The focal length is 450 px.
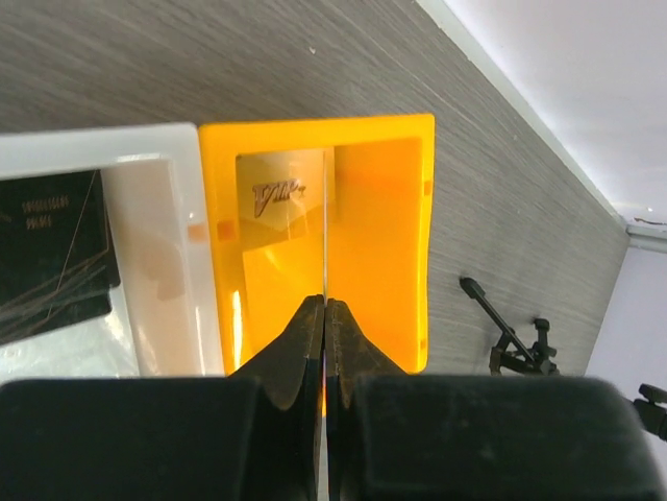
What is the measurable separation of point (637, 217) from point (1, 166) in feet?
2.58

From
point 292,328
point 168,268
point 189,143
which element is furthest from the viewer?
point 168,268

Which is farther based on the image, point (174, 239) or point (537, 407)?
point (174, 239)

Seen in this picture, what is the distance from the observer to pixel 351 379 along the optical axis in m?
0.08

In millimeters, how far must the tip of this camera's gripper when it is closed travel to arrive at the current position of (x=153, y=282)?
71

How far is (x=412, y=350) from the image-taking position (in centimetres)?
25.2

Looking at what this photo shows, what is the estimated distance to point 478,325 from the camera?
449 millimetres

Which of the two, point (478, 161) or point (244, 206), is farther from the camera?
point (478, 161)

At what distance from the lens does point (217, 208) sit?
0.484ft

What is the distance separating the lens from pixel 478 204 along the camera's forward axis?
1.312 ft

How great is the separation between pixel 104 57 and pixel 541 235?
17.95 inches

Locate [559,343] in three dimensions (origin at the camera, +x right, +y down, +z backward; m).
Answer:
(0.306, 0.127, -0.609)

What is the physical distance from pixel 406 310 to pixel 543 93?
0.28 m

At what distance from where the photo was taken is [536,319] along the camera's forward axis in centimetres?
53.6

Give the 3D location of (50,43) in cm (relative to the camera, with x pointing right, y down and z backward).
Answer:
(-11.0, -8.1, -17.3)

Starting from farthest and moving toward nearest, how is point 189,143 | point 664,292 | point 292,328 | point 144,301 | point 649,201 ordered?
point 664,292 → point 649,201 → point 144,301 → point 189,143 → point 292,328

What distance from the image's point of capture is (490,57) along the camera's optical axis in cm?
36.3

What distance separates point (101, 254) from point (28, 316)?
0.03 m

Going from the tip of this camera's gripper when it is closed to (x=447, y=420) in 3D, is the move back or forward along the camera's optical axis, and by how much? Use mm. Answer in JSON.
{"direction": "back", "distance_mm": 117}

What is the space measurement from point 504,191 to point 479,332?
0.14m

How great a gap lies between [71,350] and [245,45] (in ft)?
0.55

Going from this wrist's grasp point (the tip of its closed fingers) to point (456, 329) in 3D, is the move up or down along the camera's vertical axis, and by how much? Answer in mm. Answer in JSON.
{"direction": "down", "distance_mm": 55}

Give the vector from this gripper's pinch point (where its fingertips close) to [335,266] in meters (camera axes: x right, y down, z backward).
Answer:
(0.005, -0.009, -0.134)

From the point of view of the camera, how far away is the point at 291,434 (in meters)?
0.05

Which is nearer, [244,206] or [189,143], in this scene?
[189,143]

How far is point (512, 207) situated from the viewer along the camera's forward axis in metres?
0.44

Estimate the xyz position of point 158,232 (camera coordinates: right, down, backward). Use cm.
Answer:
(-6.0, -0.6, -15.4)
